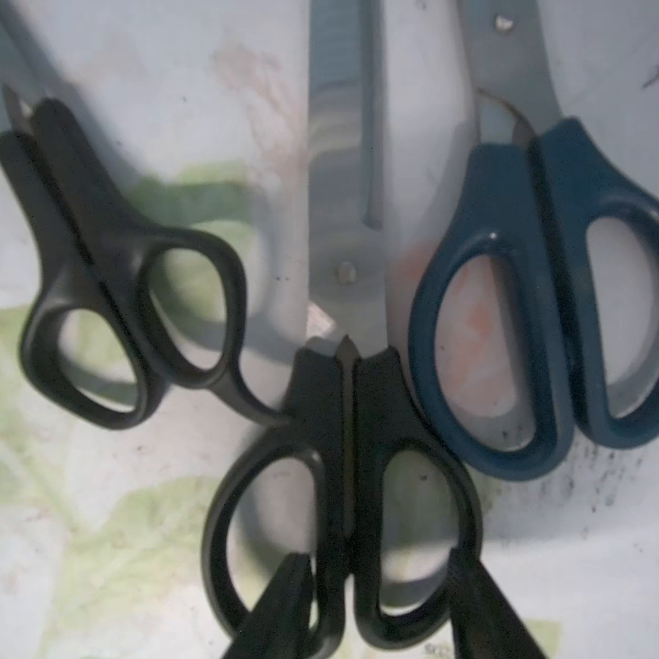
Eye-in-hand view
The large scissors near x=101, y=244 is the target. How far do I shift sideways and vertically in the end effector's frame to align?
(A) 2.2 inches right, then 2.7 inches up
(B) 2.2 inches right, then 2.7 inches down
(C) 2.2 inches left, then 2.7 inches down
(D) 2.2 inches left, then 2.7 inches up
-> D
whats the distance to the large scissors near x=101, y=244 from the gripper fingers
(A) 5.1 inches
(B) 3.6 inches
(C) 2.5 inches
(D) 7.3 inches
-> B
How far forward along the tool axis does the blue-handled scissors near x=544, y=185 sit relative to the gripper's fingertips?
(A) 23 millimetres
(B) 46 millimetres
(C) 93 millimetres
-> A
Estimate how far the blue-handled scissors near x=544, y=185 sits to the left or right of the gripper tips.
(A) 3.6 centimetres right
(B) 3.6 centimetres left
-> A
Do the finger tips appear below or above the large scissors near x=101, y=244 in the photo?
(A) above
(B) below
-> B
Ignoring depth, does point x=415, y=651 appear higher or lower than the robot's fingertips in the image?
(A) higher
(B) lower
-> B
